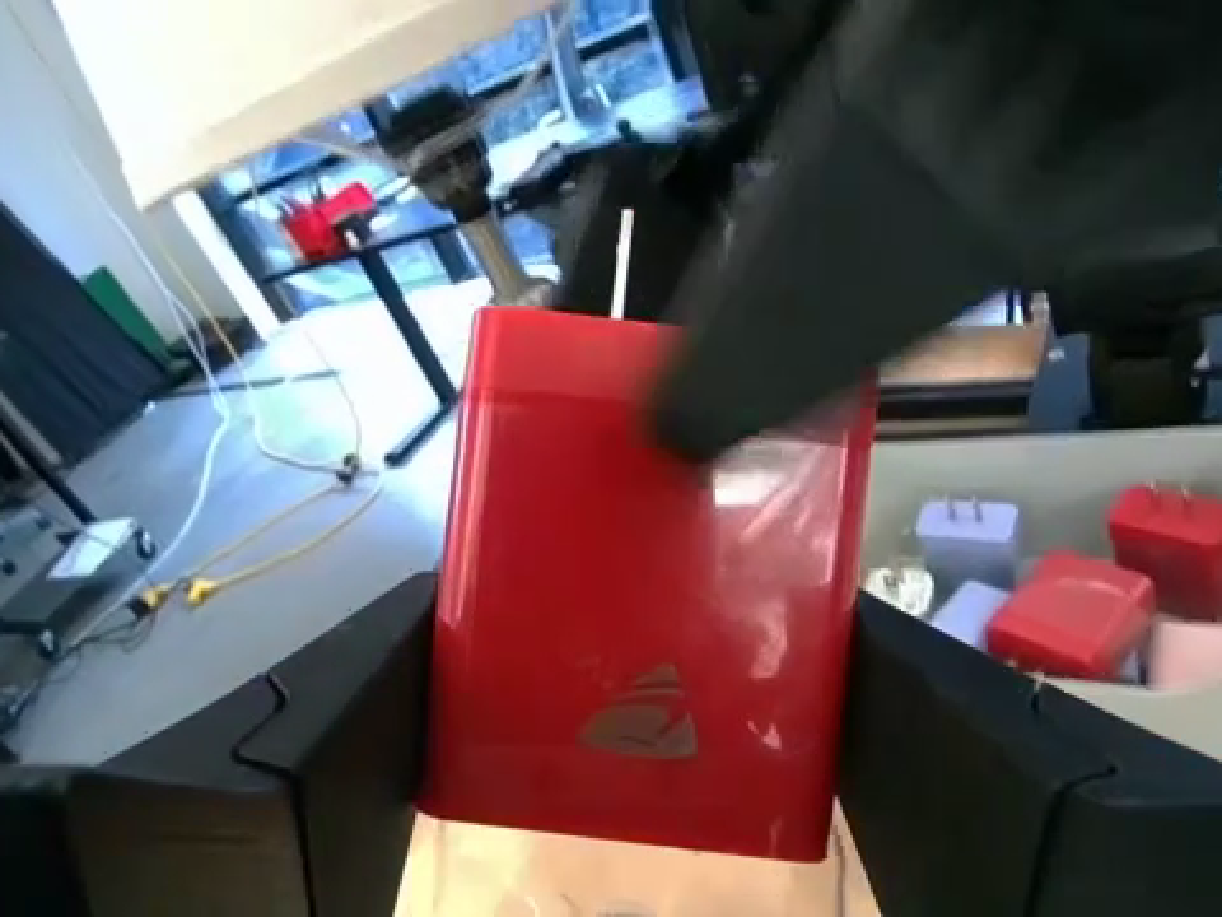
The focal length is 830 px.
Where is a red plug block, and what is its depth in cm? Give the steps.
Pixel: (1177, 531)
Opposite edges: (1166, 609), (1184, 496)
Span in pixels = sqrt((1184 - 1166)^2 + (609 - 496)^2) = 114 px
Actual span: about 5.3 cm
Distance from the camera = focal length * actual span / span in pixels = 830 * 5.3 / 114 = 38.6 cm
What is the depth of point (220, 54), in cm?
26.3
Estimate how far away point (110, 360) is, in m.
4.79
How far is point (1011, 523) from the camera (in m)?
0.41
